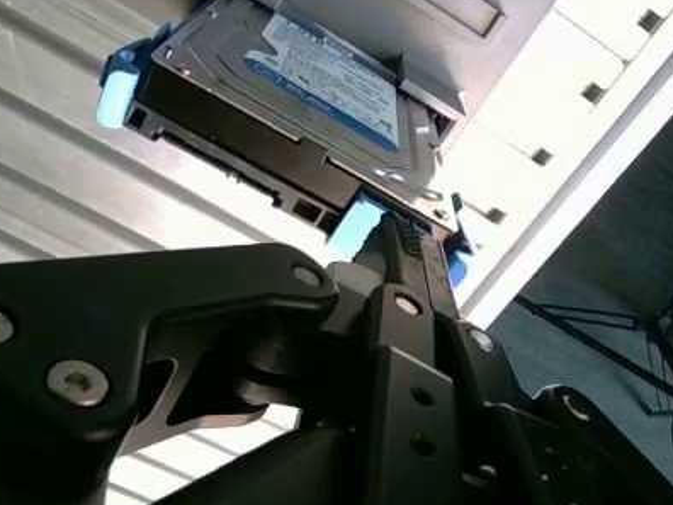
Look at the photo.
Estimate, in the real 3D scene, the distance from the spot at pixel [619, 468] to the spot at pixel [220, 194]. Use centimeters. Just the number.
29.9
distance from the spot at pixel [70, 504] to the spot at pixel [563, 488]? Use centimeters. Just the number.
5.9
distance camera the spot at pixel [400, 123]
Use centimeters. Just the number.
25.6
